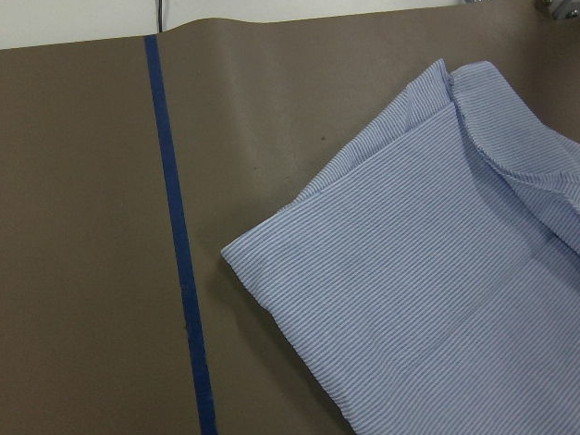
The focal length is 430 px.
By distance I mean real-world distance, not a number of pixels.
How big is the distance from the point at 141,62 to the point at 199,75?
0.153ft

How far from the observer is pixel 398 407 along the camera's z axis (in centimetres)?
27.0

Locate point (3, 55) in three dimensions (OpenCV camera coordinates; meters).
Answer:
(-0.218, -0.124, 0.327)

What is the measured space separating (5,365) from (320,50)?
12.61 inches

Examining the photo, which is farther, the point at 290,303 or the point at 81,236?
the point at 81,236

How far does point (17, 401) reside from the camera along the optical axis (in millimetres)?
254

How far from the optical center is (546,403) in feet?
0.943

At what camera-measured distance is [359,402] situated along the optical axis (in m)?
0.268

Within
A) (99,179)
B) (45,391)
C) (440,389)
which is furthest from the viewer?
(99,179)

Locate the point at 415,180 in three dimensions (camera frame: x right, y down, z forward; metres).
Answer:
(0.096, -0.028, 0.327)

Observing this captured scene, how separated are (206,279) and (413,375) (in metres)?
0.151

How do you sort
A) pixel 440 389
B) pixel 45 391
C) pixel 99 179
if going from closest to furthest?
1. pixel 45 391
2. pixel 440 389
3. pixel 99 179

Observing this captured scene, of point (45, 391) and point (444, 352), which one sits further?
point (444, 352)

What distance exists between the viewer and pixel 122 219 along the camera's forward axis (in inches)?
11.68

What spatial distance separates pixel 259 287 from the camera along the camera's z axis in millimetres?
270

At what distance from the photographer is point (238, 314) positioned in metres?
0.286

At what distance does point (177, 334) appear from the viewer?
0.277 m

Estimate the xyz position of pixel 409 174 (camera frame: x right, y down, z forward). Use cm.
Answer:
(9.1, -3.3, 32.7)

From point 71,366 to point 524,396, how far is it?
0.296 metres

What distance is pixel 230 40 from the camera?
0.352 m

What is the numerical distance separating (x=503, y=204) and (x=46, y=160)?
1.117 feet

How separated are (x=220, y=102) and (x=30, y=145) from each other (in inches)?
5.48
